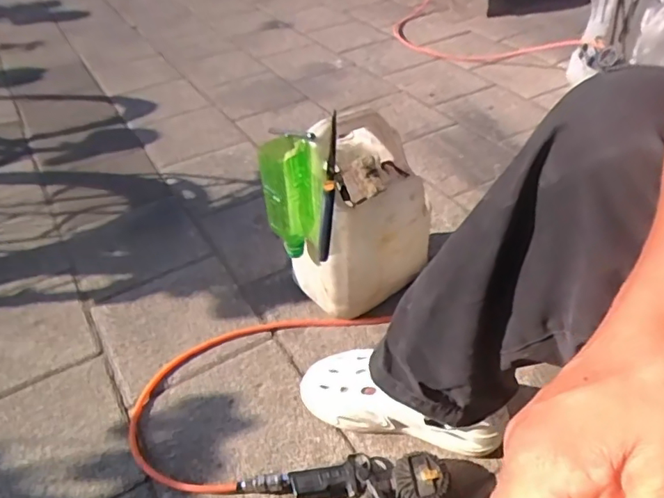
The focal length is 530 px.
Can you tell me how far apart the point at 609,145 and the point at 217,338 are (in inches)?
26.35

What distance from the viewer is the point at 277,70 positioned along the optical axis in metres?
1.976

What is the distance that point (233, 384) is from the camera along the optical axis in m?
0.796

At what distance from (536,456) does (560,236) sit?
25.9cm

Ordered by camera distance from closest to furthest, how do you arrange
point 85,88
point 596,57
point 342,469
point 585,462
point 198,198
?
point 585,462 < point 342,469 < point 198,198 < point 596,57 < point 85,88

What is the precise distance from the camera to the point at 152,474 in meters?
0.694

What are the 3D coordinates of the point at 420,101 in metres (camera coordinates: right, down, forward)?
(0.256, -0.429, 1.542)

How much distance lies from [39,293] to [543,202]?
3.254 ft

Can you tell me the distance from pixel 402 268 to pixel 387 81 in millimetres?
1028

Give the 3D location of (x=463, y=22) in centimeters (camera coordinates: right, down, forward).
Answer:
(57.0, -98.4, 229.9)

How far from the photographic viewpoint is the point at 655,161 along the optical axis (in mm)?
333

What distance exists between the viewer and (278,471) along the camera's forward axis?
2.225 feet

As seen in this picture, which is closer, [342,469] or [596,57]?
[342,469]

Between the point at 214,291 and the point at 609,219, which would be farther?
the point at 214,291

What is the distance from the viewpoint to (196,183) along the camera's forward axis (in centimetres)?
128.7

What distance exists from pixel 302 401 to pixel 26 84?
2.446 metres

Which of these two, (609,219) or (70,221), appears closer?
(609,219)

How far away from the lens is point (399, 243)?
2.574 feet

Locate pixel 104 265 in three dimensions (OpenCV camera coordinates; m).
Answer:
(-0.463, 0.033, 1.078)

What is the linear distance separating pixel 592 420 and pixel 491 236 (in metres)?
0.265

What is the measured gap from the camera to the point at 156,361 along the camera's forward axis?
2.783 ft

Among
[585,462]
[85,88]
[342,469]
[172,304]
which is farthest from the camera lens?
[85,88]

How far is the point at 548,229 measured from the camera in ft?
1.354
